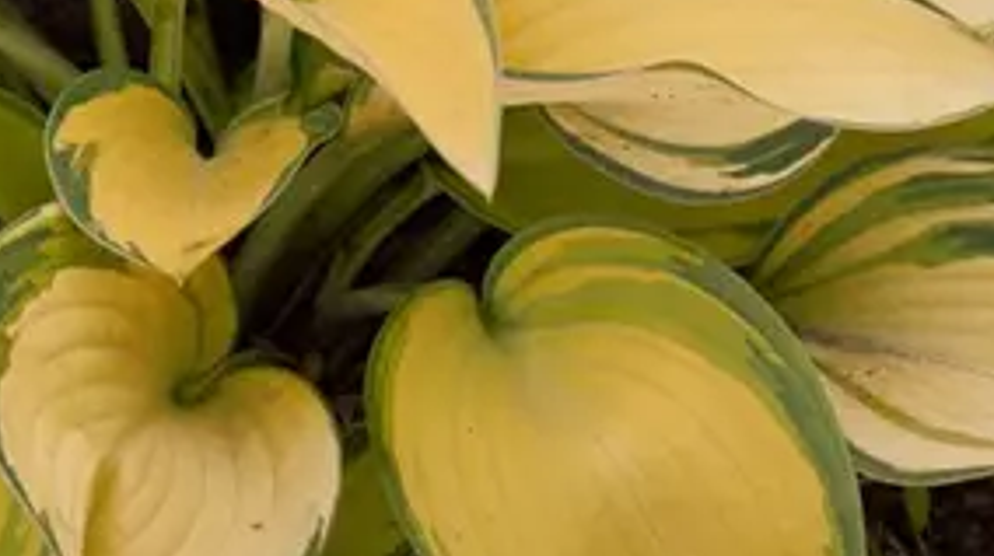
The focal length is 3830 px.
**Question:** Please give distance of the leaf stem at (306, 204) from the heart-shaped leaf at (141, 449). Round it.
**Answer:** 0.07 m.

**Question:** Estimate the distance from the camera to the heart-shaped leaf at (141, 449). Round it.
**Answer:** 0.59 m.

